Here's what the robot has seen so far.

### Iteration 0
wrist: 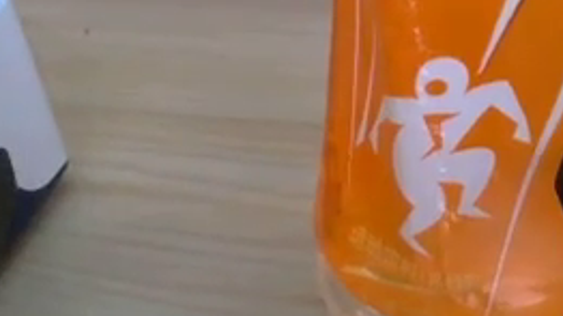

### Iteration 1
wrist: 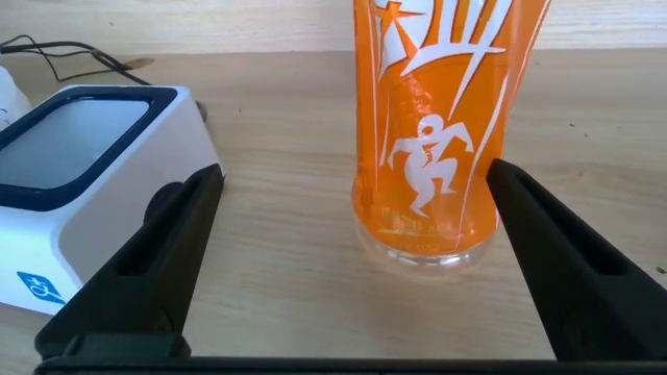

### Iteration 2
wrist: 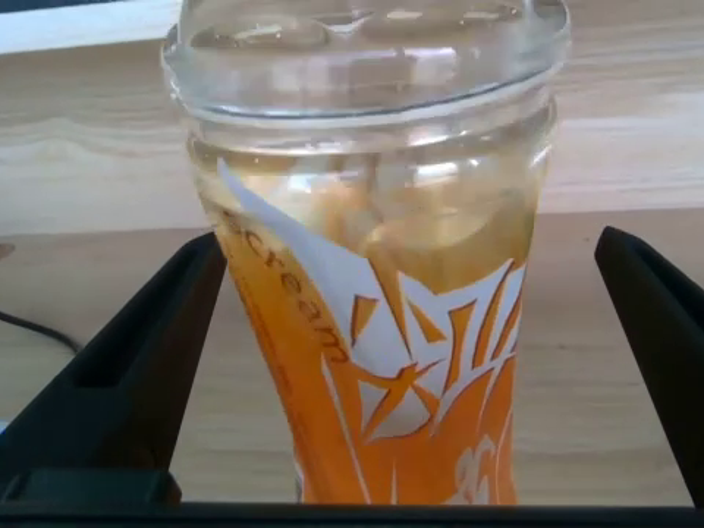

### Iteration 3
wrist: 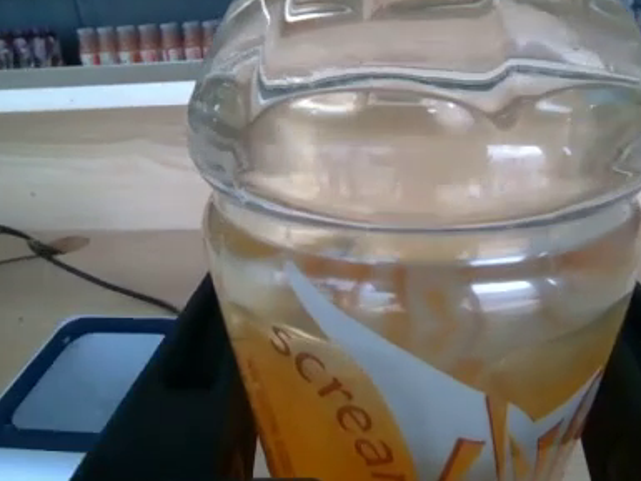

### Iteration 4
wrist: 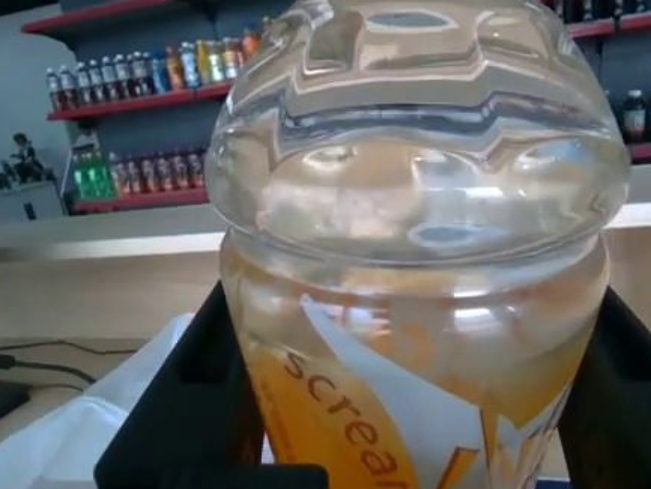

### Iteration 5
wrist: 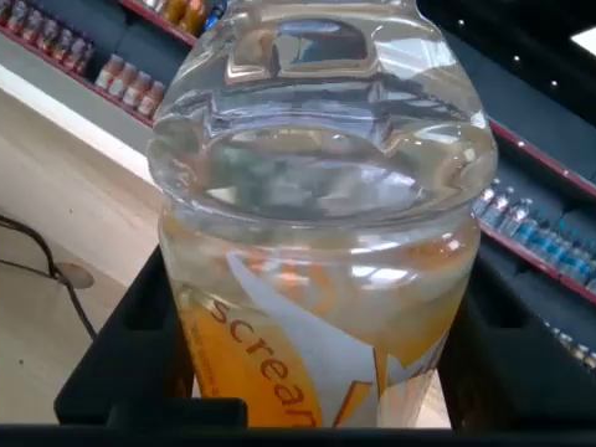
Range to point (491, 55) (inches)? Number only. 69.9
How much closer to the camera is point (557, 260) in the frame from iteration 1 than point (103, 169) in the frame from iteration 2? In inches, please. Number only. 14.3
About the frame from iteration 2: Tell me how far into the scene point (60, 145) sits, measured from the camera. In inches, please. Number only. 17.3
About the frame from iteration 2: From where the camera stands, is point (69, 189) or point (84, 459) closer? point (84, 459)
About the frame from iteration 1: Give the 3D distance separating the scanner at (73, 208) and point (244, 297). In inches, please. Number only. 3.2
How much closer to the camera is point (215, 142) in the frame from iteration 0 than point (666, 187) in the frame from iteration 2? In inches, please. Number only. 4.4
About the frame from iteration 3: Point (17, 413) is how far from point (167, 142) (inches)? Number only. 13.2
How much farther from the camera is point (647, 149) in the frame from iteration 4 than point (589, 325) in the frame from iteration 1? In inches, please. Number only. 58.2
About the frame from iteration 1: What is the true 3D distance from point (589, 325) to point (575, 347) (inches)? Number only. 0.3
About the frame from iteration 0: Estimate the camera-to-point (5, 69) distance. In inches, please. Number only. 7.9
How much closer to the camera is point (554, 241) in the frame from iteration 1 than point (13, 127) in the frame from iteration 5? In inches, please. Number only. 13.2
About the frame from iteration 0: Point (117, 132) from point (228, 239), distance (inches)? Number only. 3.1
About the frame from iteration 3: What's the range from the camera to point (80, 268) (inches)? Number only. 20.0
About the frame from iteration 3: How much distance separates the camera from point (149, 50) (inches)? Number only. 74.7
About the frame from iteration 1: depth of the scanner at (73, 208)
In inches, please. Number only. 5.3
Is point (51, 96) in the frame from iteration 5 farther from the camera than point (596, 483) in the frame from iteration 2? Yes.
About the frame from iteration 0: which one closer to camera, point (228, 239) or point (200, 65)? point (228, 239)
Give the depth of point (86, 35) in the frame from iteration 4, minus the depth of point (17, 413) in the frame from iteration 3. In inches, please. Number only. 76.5
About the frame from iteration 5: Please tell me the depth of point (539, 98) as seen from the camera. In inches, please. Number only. 71.1
